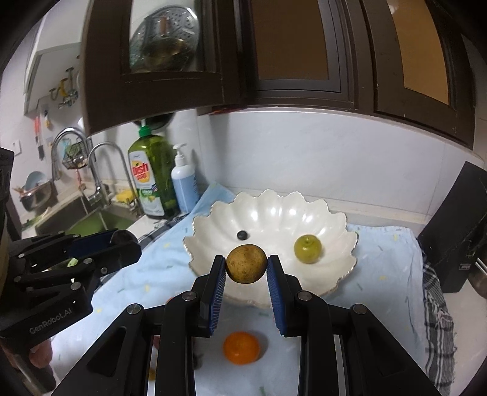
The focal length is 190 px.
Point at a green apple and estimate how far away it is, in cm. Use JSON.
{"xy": [307, 248], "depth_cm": 28.6}
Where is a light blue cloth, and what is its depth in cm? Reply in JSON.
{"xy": [383, 274], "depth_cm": 25.4}
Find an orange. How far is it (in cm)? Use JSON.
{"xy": [241, 347], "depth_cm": 16.9}
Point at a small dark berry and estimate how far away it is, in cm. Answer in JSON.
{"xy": [242, 235], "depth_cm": 37.0}
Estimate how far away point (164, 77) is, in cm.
22.4
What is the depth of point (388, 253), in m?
0.285
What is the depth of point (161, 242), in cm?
38.0
